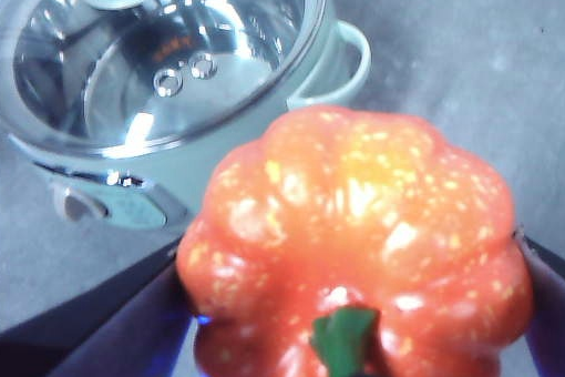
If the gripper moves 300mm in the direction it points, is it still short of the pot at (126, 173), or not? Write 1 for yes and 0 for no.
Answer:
0
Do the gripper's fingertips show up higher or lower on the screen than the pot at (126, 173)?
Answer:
lower
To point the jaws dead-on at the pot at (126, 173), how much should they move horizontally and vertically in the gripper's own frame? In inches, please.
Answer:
left: 5.3in, down: 1.9in
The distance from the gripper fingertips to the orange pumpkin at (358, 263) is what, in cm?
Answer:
4.5cm
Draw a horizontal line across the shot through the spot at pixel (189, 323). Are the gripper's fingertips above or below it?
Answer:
above
